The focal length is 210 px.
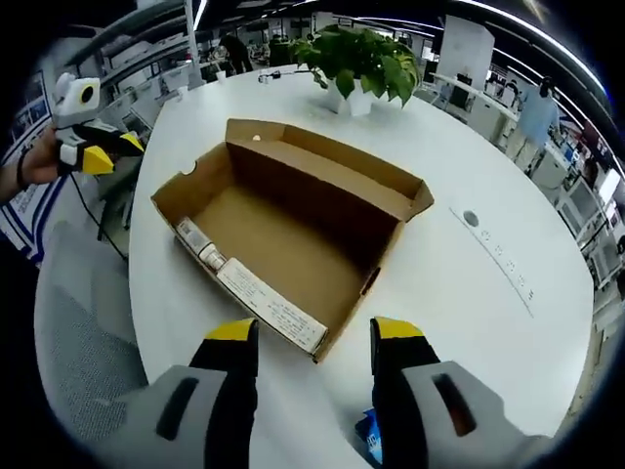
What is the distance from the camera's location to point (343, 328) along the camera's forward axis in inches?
5.42

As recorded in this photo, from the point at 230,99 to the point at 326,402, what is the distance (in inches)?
39.83

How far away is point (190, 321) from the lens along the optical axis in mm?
215

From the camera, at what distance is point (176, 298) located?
0.231m

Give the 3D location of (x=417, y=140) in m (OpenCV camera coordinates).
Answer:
(0.286, -0.251, 0.476)

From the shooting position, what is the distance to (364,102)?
1.666 ft

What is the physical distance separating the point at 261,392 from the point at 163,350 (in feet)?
0.473

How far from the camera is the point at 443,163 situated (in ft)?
1.370

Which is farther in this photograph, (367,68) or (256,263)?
(367,68)

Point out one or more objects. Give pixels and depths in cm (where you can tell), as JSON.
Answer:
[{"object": "box", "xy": [293, 234], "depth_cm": 29.0}, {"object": "pack", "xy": [368, 447]}]

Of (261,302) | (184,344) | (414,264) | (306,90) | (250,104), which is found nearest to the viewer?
(261,302)

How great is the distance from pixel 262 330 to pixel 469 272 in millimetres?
312

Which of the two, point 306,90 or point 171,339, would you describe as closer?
point 171,339

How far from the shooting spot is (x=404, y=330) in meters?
0.085

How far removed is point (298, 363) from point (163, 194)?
28.5 centimetres

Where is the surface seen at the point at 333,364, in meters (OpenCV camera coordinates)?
(0.022, 0.149, 0.193)

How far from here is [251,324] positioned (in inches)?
3.80

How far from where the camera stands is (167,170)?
0.409m
